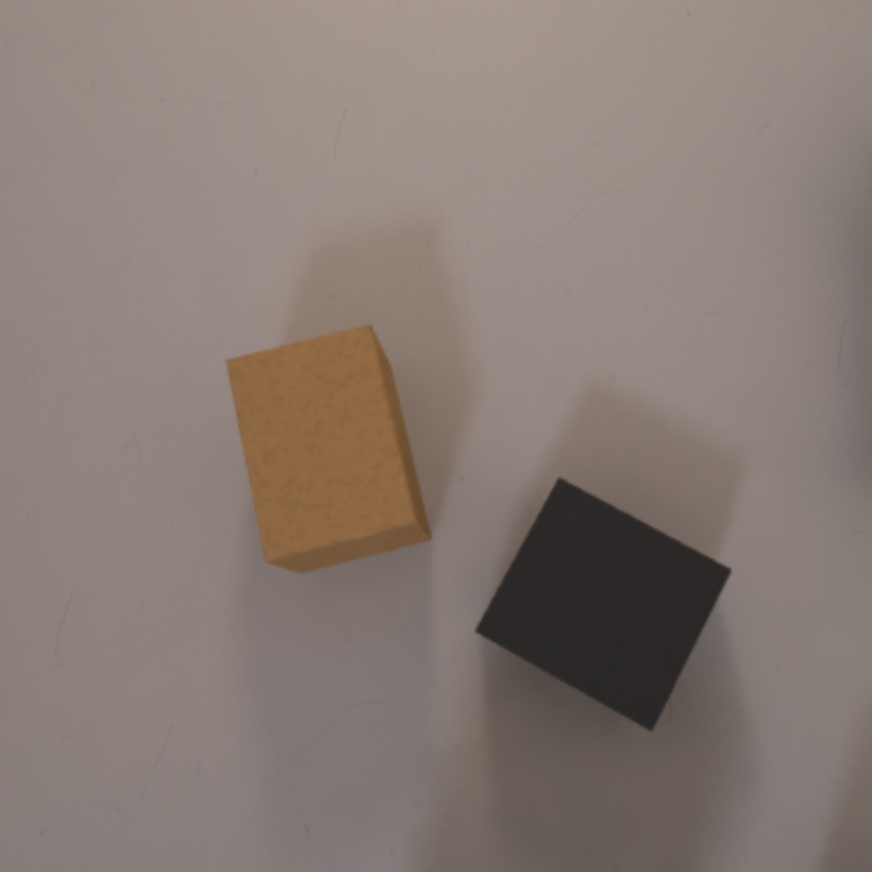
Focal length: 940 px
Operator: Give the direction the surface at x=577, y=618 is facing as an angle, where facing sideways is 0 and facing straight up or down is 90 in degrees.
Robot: About 90°
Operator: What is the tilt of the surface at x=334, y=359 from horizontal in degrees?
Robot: About 0°
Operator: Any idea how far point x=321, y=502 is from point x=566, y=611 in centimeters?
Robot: About 9.2 cm
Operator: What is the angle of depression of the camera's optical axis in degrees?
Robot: About 76°
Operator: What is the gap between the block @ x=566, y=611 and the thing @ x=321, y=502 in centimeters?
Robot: About 3.4 cm
